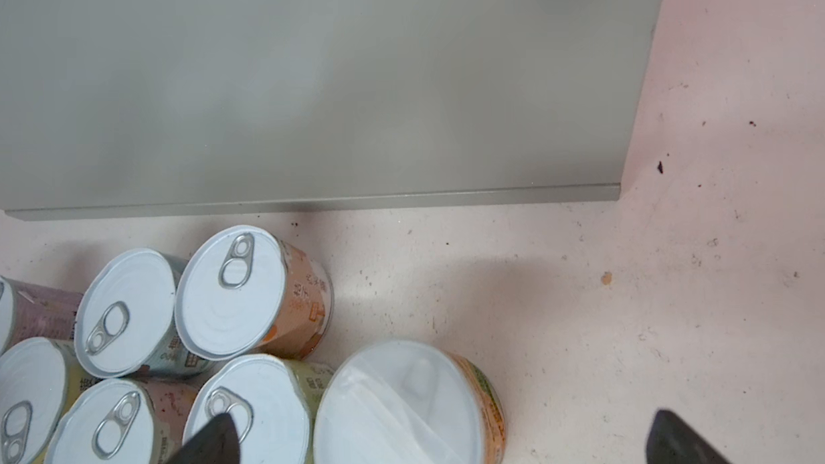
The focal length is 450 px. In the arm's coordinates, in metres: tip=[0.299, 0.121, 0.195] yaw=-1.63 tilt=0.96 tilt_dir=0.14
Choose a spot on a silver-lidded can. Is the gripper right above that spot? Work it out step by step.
Silver-lidded can: pixel (124, 336)
Spot straight below the gripper: (522, 425)
Error right in the picture ≈ -0.233 m
Error up in the picture ≈ 0.048 m
Picture right, in the arm's axes = (cos(yaw), sin(yaw)) = (cos(-1.63), sin(-1.63)) = (-0.059, -0.998)
Picture up, in the arm's axes = (-sin(yaw), cos(yaw)) = (0.998, -0.059)
Move = error right * picture right + error up * picture up = -0.233 * (-0.059, -0.998) + 0.048 * (0.998, -0.059) = (0.062, 0.230) m
Goal = tip + move = (0.299, 0.121) + (0.062, 0.230) = (0.361, 0.351) m
Length of the move = sqrt(0.062^2 + 0.230^2) = 0.238 m
Lined up (within 0.02 m)? 0.238 >= 0.02, so no
